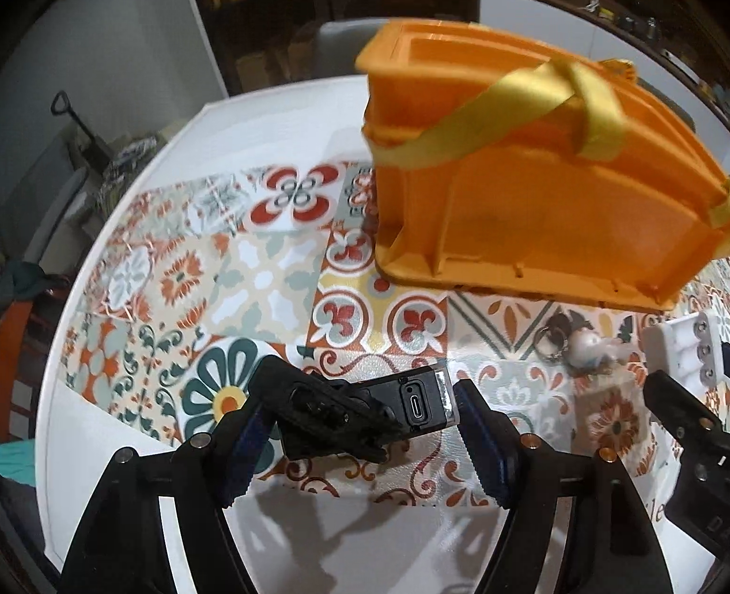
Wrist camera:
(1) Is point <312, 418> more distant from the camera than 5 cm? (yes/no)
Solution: Yes.
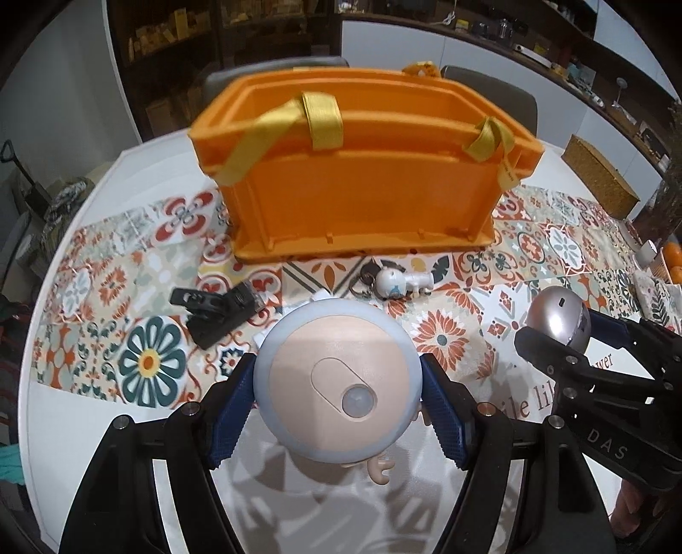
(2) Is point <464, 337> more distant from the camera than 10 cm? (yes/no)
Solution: Yes.
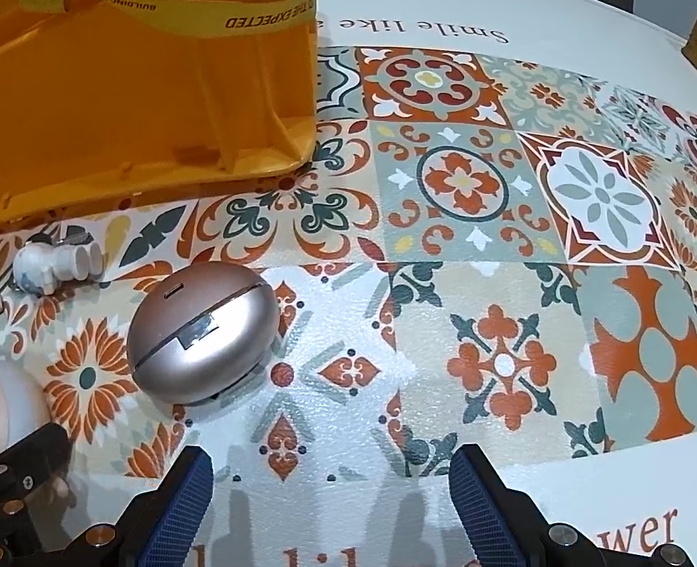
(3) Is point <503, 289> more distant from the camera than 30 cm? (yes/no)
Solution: No.
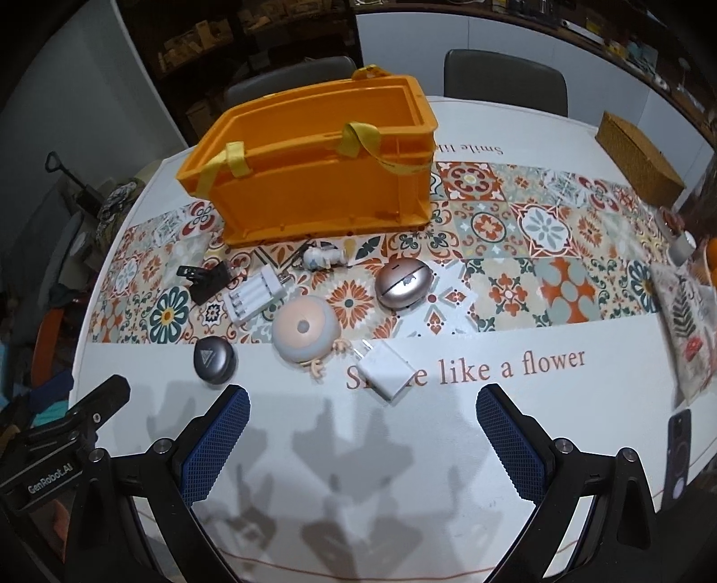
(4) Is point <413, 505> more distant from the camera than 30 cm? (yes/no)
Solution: No.
